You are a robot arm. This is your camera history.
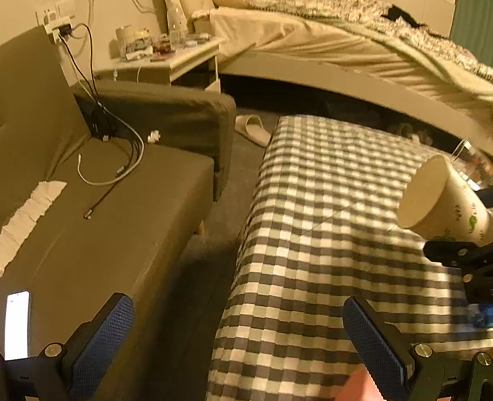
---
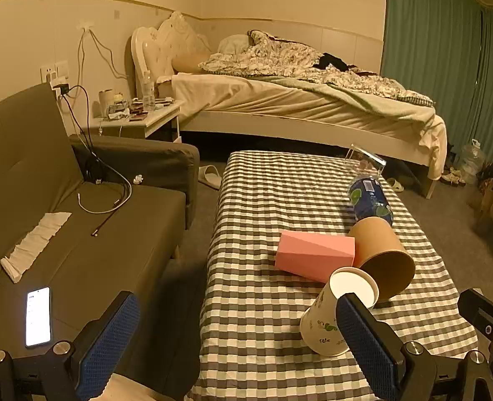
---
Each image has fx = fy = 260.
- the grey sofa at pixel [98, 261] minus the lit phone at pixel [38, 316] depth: 7 in
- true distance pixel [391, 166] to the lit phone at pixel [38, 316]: 86 in
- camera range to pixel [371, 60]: 94 in
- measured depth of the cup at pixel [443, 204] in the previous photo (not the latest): 6 in
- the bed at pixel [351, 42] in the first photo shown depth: 38 in
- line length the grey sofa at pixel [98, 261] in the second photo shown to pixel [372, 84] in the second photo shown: 69 in
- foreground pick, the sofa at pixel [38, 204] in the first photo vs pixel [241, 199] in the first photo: the sofa at pixel [38, 204] in the first photo
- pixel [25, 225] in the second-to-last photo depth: 18 in
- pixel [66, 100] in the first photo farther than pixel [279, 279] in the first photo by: 16 in
